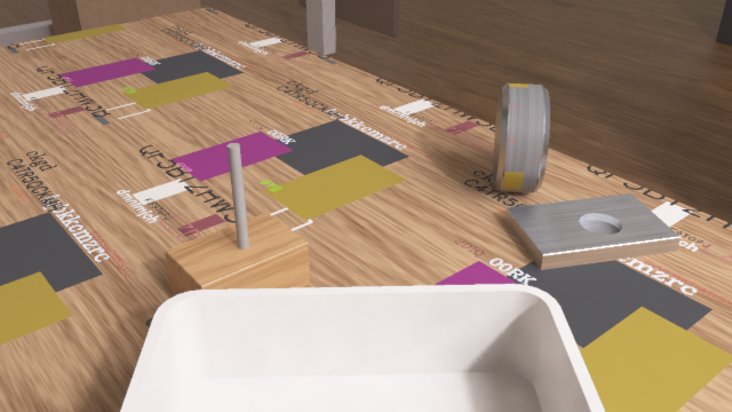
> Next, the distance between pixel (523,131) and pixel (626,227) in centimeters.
Approx. 10.0 cm.
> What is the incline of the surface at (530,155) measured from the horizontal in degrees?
Approx. 82 degrees.
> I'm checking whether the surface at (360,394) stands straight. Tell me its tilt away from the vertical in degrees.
Approx. 90 degrees.
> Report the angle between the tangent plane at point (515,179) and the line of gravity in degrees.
Approx. 23 degrees.
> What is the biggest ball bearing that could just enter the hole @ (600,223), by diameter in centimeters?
Approx. 3.0 cm.
